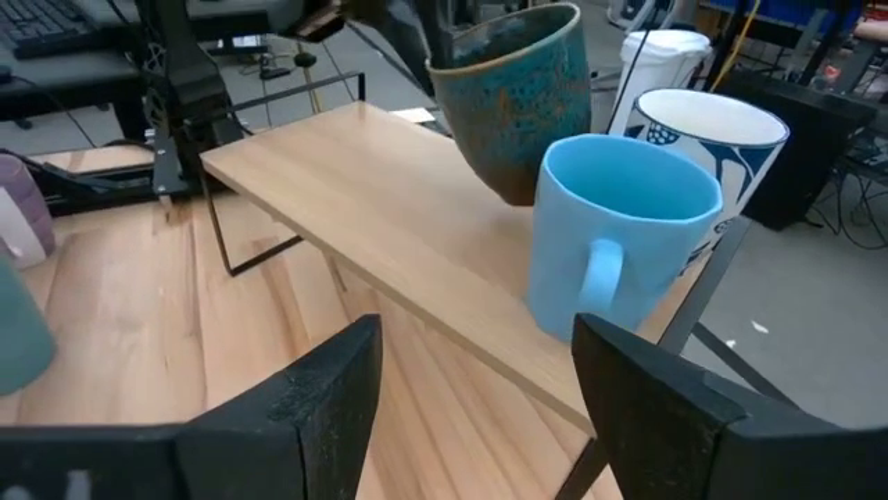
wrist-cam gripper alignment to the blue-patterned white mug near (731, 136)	Right 148 mm, up 30 mm.
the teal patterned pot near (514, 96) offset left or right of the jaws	Right 32 mm.
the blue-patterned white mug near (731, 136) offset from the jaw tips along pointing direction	153 mm.
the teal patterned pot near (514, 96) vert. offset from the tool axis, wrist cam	Up 49 mm.
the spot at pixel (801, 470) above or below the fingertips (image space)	Below.
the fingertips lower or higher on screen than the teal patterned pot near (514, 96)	Lower.
